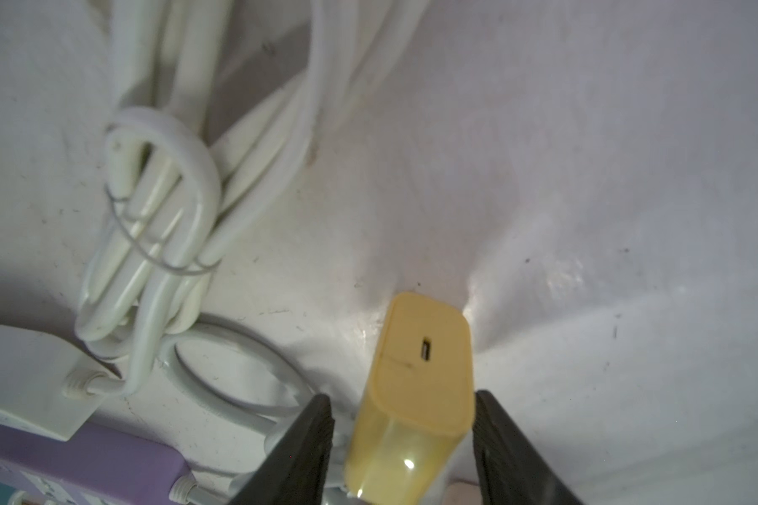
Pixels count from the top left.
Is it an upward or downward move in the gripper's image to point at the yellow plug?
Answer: Up
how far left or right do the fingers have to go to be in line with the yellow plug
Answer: 0.4 centimeters to the right
